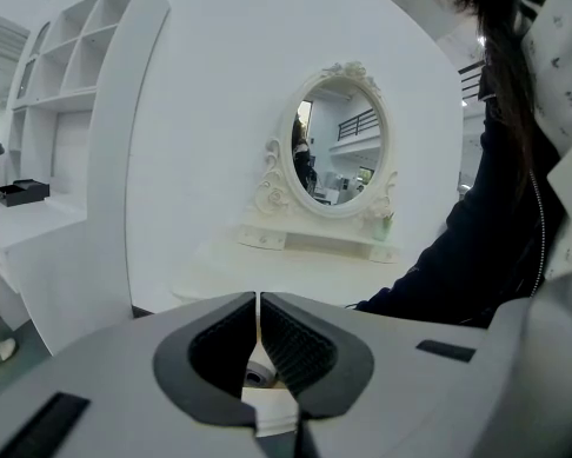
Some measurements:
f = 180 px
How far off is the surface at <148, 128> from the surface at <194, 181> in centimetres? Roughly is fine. 35 centimetres
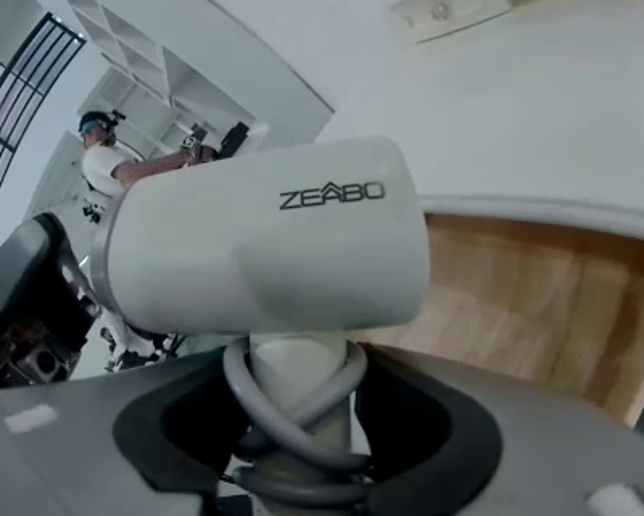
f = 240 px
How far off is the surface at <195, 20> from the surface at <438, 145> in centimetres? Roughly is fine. 94 centimetres
